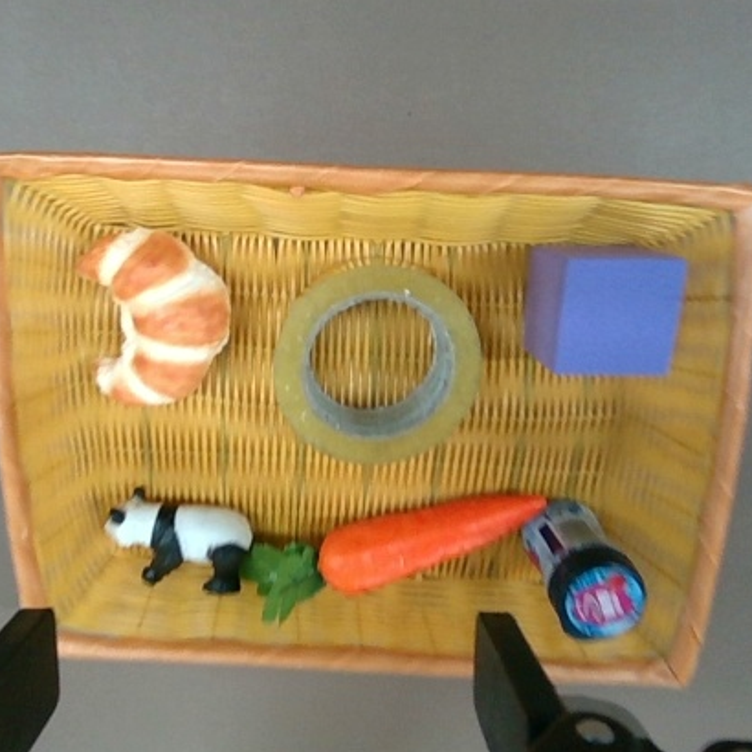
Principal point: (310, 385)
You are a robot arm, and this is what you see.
(1) What is the position of the croissant expressed in the camera frame? Axes: x right, y down, z forward. Answer in centimeters.
Solution: [-7.0, -4.3, 37.4]
(2) Report the 3D vector pointing from the gripper's fingertips to the tape. Axes: x right, y down, z forward. Units: centimeters.
Solution: [5.8, -3.7, 23.0]
